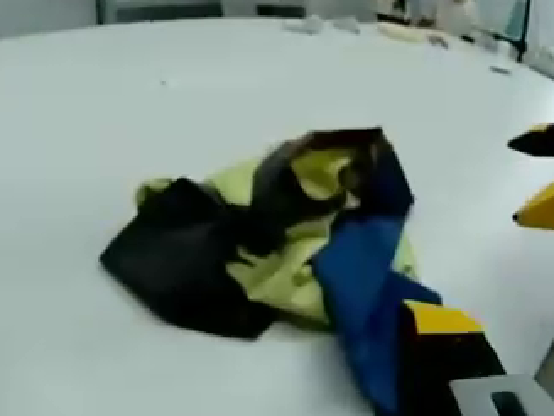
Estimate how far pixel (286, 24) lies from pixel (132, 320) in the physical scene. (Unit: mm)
1072 millimeters
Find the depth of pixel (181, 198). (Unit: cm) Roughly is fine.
25 centimeters.
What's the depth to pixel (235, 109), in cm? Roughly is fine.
Close to 48 centimeters.
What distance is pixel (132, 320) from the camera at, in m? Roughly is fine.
Looks like 0.21 meters.
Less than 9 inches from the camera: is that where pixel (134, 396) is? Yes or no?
Yes
